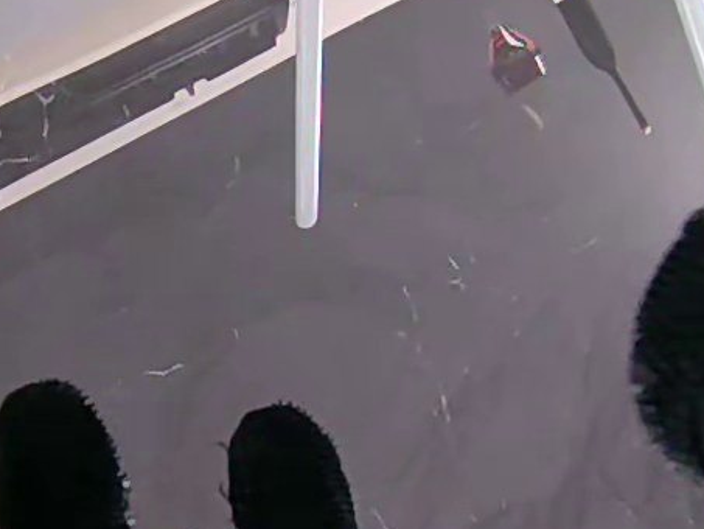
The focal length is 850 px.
From the viewpoint of this photo, pixel (432,378) is 71 cm away.
Of pixel (589,324) and pixel (92,185), the camera is closer to pixel (92,185).
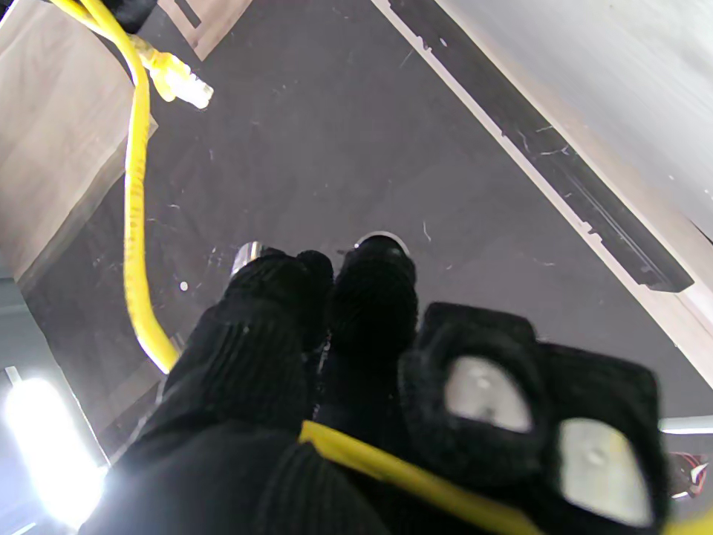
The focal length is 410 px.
From the viewpoint of this photo, pixel (534,143) is 56 cm away.
Of pixel (376,157) and pixel (177,28), the camera is closer to pixel (376,157).
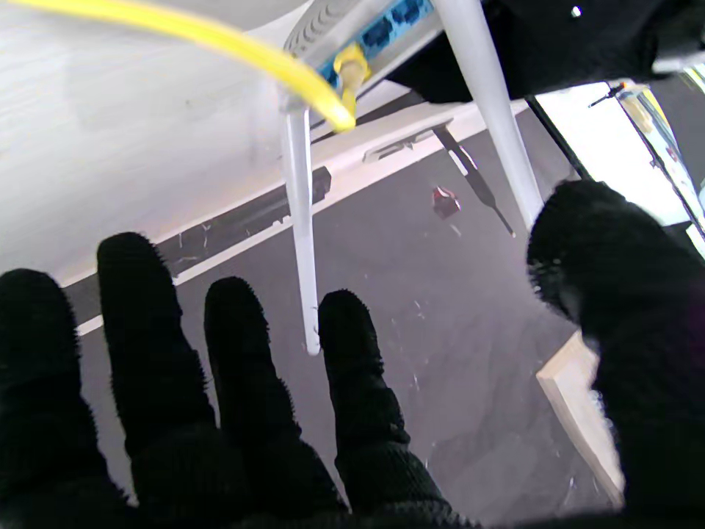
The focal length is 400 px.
From the viewpoint of this photo, pixel (104,140) is 25 cm away.
Of pixel (445,372) and pixel (29,154), the camera is closer to pixel (29,154).
